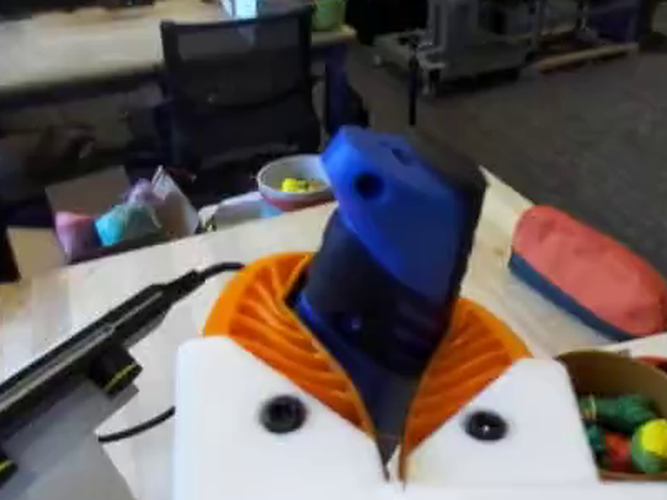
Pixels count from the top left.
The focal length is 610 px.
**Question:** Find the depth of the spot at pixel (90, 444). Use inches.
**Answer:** 11

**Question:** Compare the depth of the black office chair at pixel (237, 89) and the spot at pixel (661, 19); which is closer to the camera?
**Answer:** black office chair at pixel (237, 89)

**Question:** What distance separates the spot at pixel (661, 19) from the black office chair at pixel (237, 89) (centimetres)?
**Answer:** 495

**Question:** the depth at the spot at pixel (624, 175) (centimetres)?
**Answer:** 299

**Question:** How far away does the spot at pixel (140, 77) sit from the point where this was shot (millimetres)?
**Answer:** 2016

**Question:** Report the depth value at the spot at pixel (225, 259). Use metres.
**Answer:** 0.88

